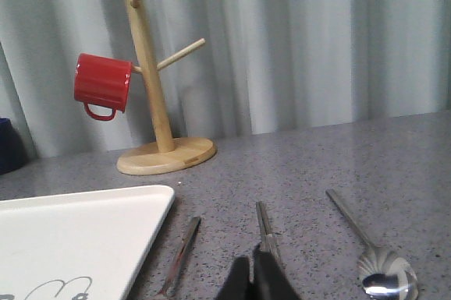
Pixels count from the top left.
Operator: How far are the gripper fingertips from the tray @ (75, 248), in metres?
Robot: About 0.290 metres from the tray @ (75, 248).
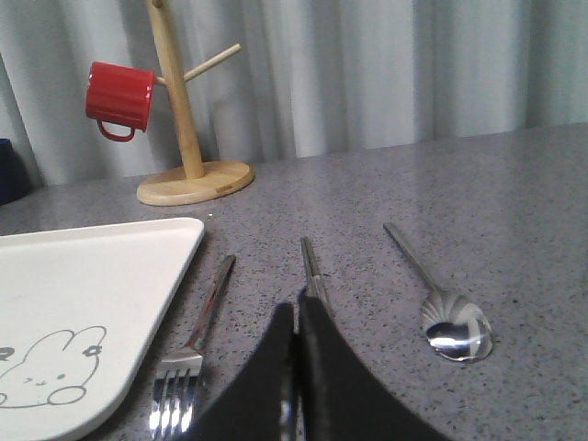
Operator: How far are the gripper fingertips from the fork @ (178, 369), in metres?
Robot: About 0.149 metres from the fork @ (178, 369).
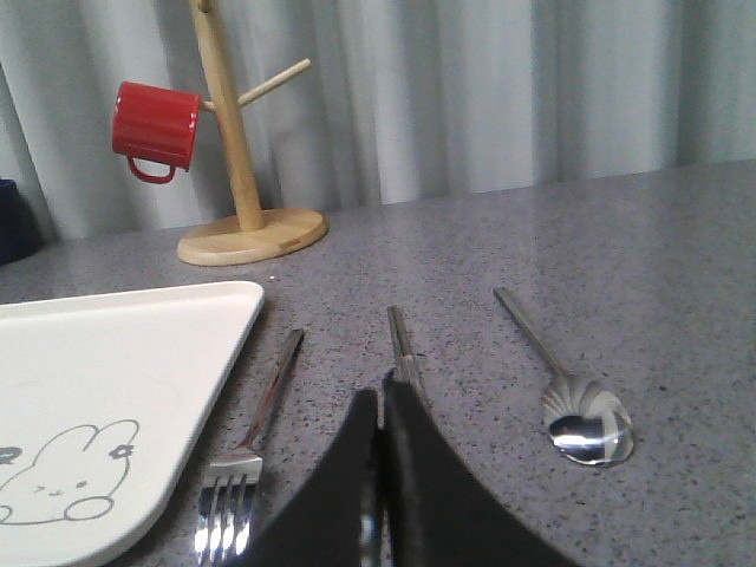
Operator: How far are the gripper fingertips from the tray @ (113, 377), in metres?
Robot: About 0.291 metres from the tray @ (113, 377).
